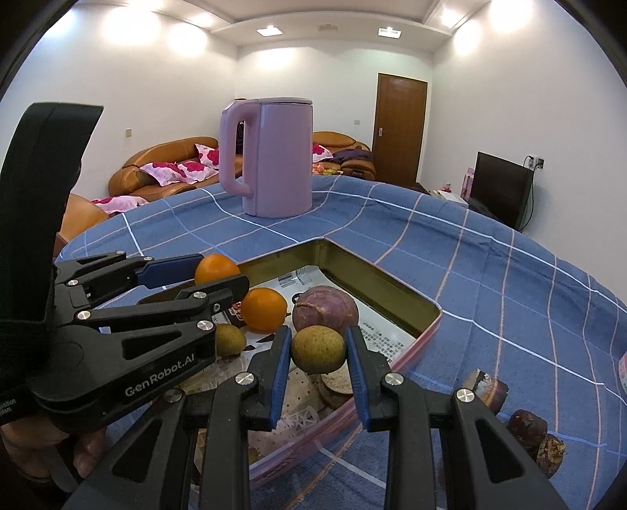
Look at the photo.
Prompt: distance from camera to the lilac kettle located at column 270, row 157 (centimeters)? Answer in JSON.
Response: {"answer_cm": 36.1}

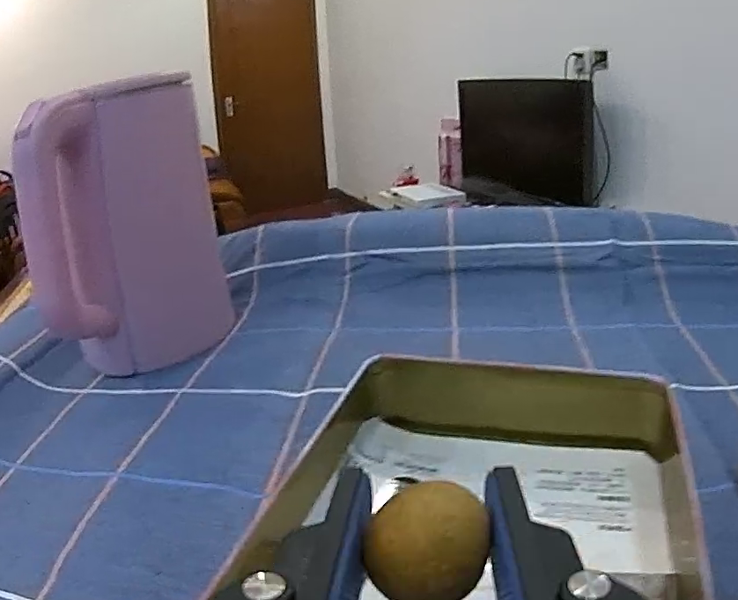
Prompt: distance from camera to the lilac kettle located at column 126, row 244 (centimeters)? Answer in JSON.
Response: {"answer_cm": 35.0}

